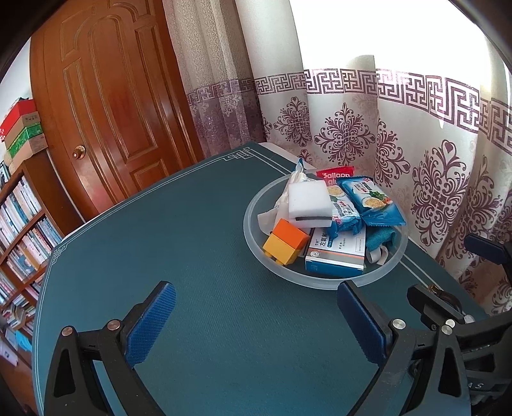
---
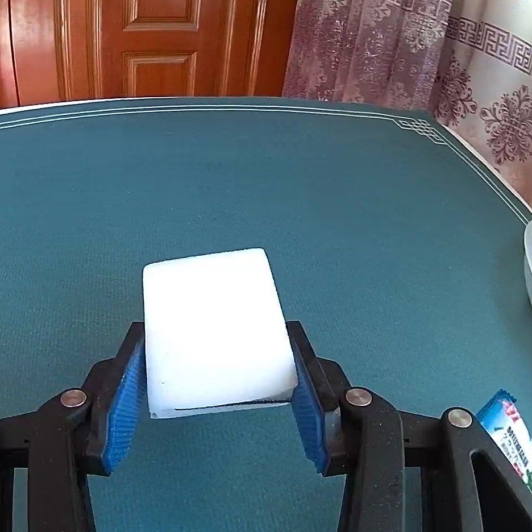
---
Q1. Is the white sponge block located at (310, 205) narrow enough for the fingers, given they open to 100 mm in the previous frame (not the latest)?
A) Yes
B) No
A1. A) Yes

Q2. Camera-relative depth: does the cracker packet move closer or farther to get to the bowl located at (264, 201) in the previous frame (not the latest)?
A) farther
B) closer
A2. A) farther

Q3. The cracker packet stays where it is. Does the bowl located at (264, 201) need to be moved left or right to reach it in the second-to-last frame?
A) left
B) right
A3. B) right

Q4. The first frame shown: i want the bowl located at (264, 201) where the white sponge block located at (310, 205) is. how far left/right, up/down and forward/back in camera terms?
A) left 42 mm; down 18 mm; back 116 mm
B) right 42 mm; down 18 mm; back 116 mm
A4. B) right 42 mm; down 18 mm; back 116 mm

